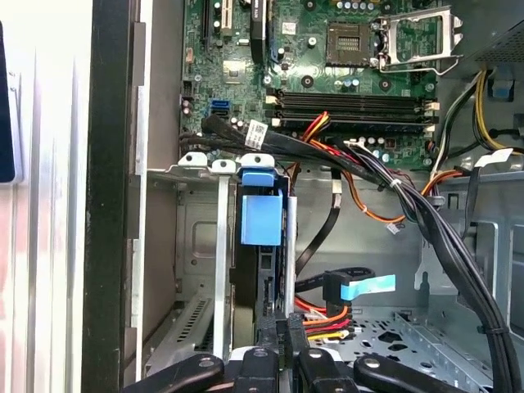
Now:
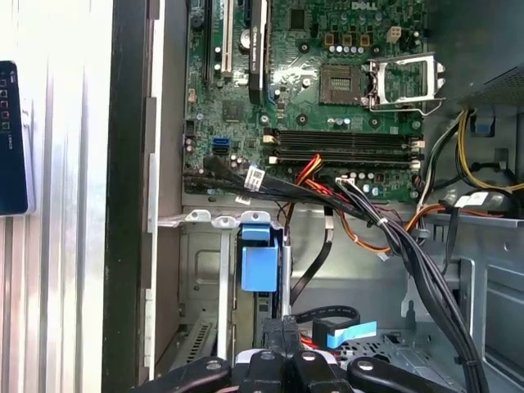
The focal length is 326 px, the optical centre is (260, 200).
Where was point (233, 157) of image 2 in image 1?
[234, 120]
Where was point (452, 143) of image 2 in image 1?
[468, 108]
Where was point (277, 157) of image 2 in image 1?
[281, 119]
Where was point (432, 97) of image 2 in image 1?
[448, 55]
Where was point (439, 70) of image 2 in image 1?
[456, 24]
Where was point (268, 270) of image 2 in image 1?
[271, 221]
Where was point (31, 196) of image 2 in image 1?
[19, 165]
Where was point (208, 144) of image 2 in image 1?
[207, 107]
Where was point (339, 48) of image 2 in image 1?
[347, 4]
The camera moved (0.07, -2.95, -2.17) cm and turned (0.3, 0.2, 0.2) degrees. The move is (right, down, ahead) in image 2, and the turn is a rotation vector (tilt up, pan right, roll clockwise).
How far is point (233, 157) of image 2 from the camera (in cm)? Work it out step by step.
In image 1: (234, 120)
Lens distortion: small
Without the rotation = (234, 120) rotated by (-0.3, -0.2, -0.2) degrees = (233, 122)
Parallax in y = 122 - 157 = -35 px
Pixels from centre = 122 - 200 = -78 px
Depth = (focal length * move down - pixels from centre * move ahead) / parallax = (326 * (-2.95) - (-78) * (-2.17)) / (-35) = (-961.7 - 169.26) / (-35) = -1130.96 / (-35) = 32.3 cm
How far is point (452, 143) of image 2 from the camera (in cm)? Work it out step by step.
In image 1: (468, 108)
Lens distortion: small
Without the rotation = (468, 108) rotated by (-0.3, -0.2, -0.2) degrees = (466, 109)
Parallax in y = 109 - 143 = -34 px
Pixels from centre = 109 - 200 = -91 px
Depth = (focal length * move down - pixels from centre * move ahead) / parallax = (326 * (-2.95) - (-91) * (-2.17)) / (-34) = (-961.7 - 197.47) / (-34) = -1159.17 / (-34) = 34.1 cm
